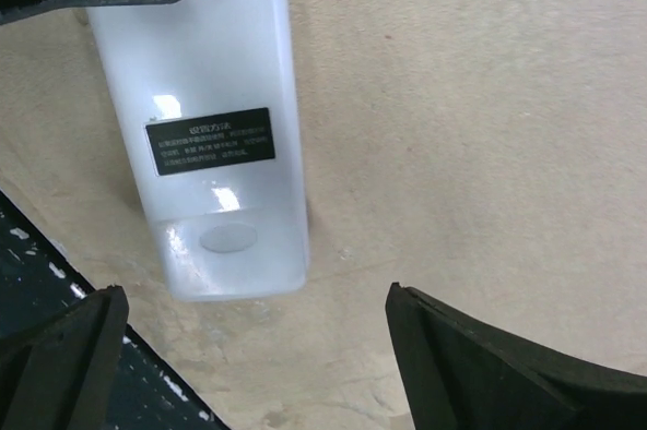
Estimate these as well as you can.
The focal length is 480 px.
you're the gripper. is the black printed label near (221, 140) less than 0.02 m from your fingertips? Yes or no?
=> no
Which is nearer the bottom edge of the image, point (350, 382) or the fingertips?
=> point (350, 382)
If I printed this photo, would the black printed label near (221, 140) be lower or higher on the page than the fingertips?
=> higher
